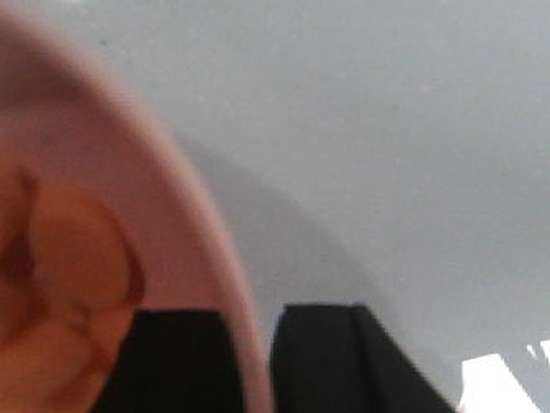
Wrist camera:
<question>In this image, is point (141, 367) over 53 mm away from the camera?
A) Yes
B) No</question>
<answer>A</answer>
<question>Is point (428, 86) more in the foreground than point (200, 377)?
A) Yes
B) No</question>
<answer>B</answer>
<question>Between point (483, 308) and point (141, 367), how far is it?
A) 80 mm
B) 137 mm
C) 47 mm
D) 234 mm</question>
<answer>A</answer>
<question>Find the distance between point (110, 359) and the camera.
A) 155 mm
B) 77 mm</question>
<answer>A</answer>
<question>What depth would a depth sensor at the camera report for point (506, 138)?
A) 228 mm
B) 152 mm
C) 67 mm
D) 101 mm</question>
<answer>B</answer>
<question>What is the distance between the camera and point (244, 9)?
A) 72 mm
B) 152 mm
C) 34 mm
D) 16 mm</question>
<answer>B</answer>
